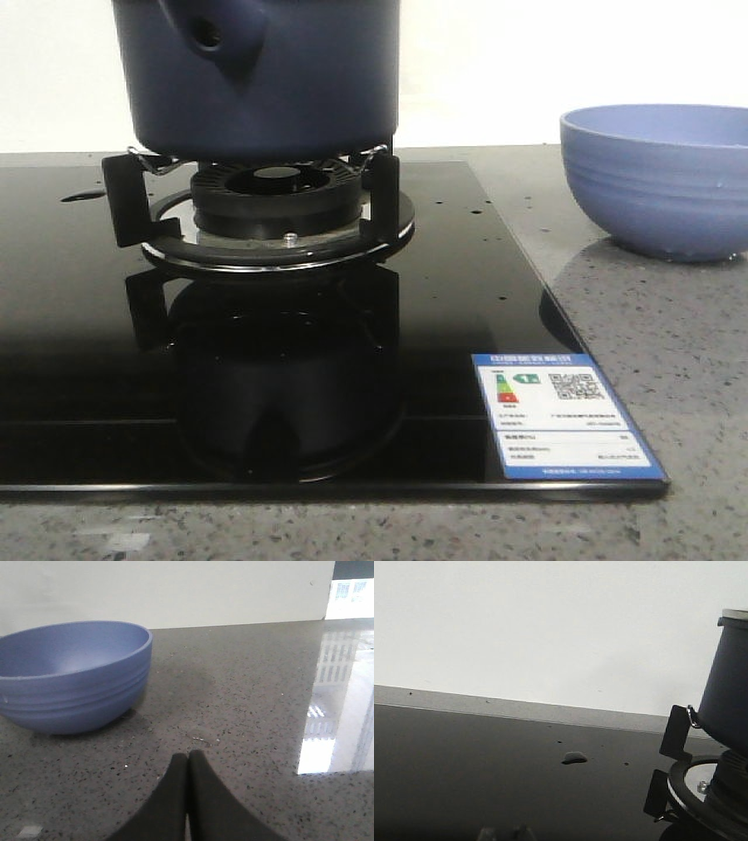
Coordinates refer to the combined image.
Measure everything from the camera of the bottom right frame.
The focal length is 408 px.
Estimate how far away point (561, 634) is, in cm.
53.8
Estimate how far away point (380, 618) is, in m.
0.524
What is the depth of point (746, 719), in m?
0.277
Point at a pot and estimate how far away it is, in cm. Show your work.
Pixel: (742, 682)
Endpoints: (734, 610), (734, 749)
Span in the image = 749 − 610 = 139 px
True span ≈ 9.7 cm
Depth = focal length × true span ÷ span in the image = 408 × 9.7 ÷ 139 = 28.5 cm
